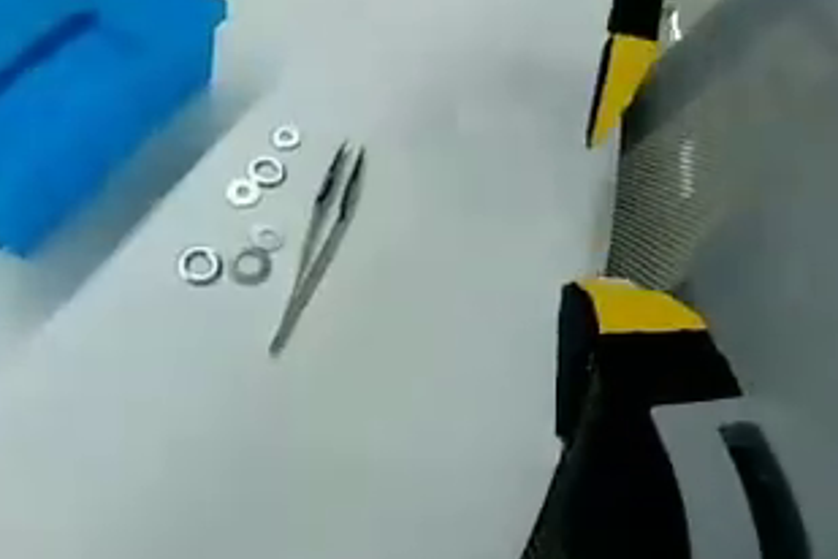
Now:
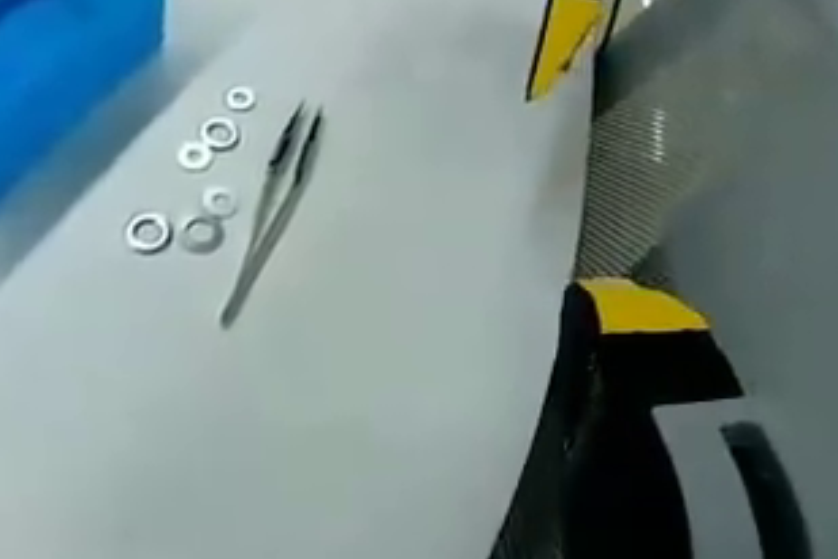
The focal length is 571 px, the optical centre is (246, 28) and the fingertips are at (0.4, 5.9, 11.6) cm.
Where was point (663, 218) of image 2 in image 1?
[690, 252]
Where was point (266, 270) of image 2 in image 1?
[311, 303]
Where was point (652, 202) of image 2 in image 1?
[680, 236]
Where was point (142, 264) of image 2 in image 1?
[193, 295]
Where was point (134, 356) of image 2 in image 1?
[184, 384]
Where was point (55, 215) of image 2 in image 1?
[109, 247]
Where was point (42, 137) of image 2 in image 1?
[94, 170]
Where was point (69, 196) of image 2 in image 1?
[121, 229]
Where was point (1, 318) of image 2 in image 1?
[52, 346]
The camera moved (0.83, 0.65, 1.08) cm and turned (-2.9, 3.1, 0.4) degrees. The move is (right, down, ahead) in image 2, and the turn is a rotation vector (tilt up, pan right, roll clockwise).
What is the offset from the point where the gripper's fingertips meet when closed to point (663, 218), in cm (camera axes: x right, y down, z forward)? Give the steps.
Match in image 1: (690, 252)
Lens distortion: too large to triangulate
Estimated depth ≈ 22.5 cm
Right of the camera ≈ 21.6 cm
Down from the camera ≈ 9.8 cm
From the fingertips = (right, down, depth) - fingertips = (21.6, 9.8, 22.5) - (0.4, 5.9, 11.6) = (21.2, 3.9, 10.9) cm
Between the fingers? no
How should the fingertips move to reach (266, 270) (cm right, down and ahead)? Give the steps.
Match in image 1: (311, 303)
Lens distortion: too large to triangulate
Estimated depth ≈ 21.4 cm
Right of the camera ≈ 0.8 cm
Down from the camera ≈ 9.7 cm
From the fingertips = (right, down, depth) - fingertips = (0.8, 9.7, 21.4) - (0.4, 5.9, 11.6) = (0.4, 3.8, 9.8) cm
Between the fingers? no
